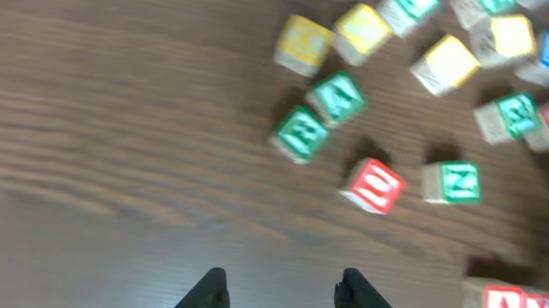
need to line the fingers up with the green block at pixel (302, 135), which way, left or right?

right

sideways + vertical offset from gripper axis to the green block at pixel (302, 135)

16 mm to the right, 37 mm down

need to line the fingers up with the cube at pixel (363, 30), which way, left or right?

right

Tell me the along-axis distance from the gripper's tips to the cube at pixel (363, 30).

230 mm

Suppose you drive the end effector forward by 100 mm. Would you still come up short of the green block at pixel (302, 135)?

yep

